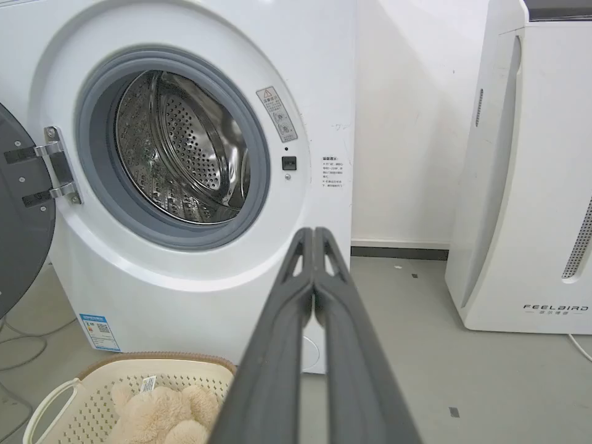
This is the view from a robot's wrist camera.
Q1. Measure the straight-line distance from the surface at (31, 54) to the surface at (13, 111). Use centimeters.
A1. 10.8 centimeters.

Q2. What's the depth of the surface at (73, 256) in this frame, in centimeters?
A2. 61.1 centimeters.

Q3. distance camera the surface at (31, 54)
Use centimeters.
A3. 45.3 centimeters.

Q4. Is the surface at (7, 100) in excess of 80 centimeters from the lens?
A4. No.

Q5. Is it the case that the surface at (419, 283) is closer to the camera than the surface at (575, 415)?
A5. No.

Q6. The surface at (13, 111) closer than 80 centimeters to the lens?
A6. Yes.

Q7. The surface at (338, 142) — depth, in centimeters?
A7. 42.4 centimeters.

